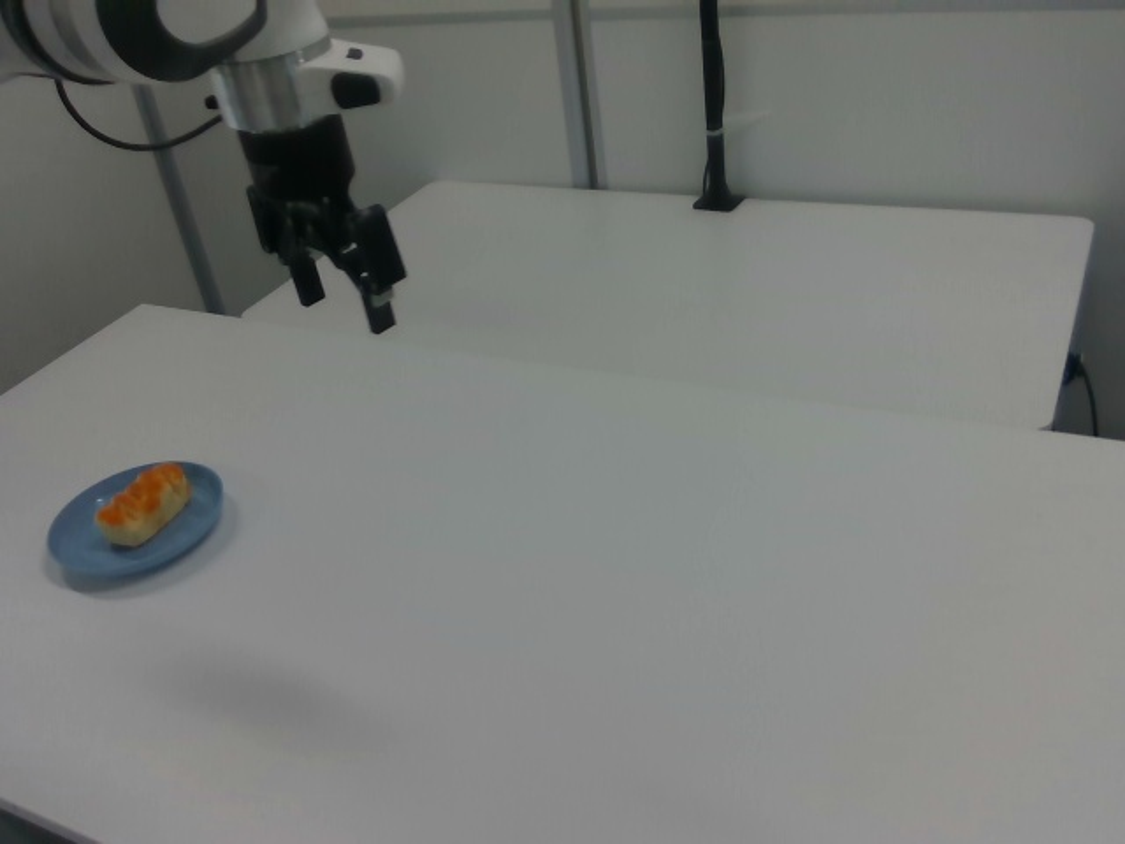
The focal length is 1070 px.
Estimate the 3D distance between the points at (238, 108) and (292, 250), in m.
0.141
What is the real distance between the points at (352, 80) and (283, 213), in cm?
14.2
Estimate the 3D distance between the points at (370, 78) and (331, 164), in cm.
7.1
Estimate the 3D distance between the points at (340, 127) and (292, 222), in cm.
8.5
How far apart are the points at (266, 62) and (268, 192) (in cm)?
9.9
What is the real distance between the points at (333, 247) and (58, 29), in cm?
23.1
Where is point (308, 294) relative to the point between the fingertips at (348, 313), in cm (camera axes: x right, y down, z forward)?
-3.7, -1.8, 1.8
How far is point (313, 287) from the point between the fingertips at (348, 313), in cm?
4.6
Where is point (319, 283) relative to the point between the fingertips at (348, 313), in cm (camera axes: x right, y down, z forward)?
-3.0, -2.7, 2.3
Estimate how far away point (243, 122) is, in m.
0.733
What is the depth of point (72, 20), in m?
0.619
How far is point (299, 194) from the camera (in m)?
0.765
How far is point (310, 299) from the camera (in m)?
0.885
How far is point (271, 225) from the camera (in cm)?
85.6
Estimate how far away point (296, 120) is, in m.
0.731
